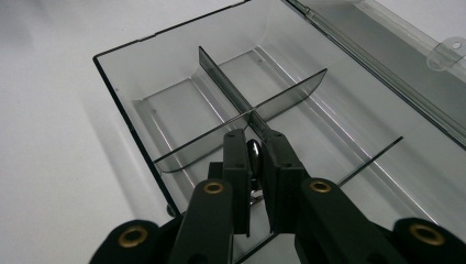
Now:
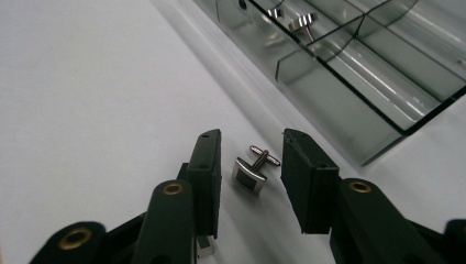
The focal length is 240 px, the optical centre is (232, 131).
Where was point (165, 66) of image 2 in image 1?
[91, 223]
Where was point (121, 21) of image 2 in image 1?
[47, 145]
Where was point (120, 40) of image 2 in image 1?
[41, 176]
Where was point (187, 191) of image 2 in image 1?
on the gripper
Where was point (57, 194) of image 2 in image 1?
out of view
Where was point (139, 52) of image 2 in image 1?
[62, 197]
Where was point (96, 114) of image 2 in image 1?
out of view
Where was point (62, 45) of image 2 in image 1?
out of view
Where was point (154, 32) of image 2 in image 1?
[85, 166]
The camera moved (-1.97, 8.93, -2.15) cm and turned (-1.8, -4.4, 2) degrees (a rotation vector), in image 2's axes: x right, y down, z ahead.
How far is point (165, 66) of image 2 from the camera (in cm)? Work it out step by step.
In image 1: (91, 223)
Lens distortion: small
Corrected for the turn = (91, 223) rotated by (1.8, 4.4, -2) degrees = (119, 215)
Shift in y = 215 - 66 = 149 px
Pixels from centre = 215 - 131 = 84 px
Depth = (focal length × move down - pixels from centre × move ahead) / shift = (240 × 8.93 - 84 × (-2.15)) / 149 = (2143.2 - (-180.6)) / 149 = 2323.8 / 149 = 15.6 cm
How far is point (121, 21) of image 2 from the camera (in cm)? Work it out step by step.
In image 1: (47, 145)
Lens distortion: small
Corrected for the turn = (47, 145) rotated by (1.8, 4.4, -2) degrees = (75, 143)
Shift in y = 143 - 21 = 122 px
Pixels from centre = 143 - 131 = 12 px
Depth = (focal length × move down - pixels from centre × move ahead) / shift = (240 × 8.93 - 12 × (-2.15)) / 122 = (2143.2 - (-25.8)) / 122 = 2169 / 122 = 17.8 cm
